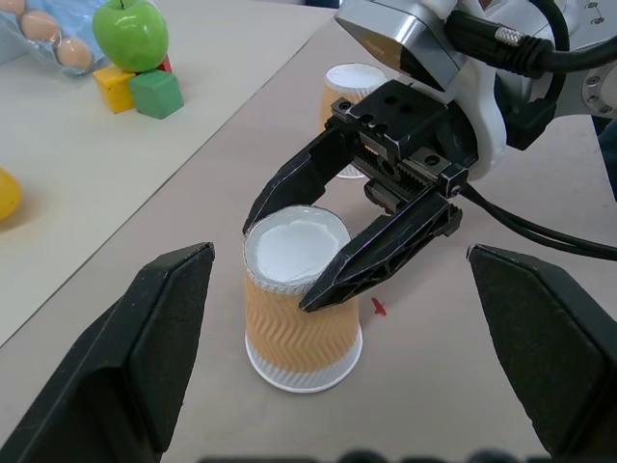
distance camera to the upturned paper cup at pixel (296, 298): 17.3 centimeters
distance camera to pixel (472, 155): 18.4 centimeters
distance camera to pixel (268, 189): 20.8 centimeters
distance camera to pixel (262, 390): 22.1 centimeters
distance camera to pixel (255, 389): 22.1 centimeters
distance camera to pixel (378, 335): 24.3 centimeters
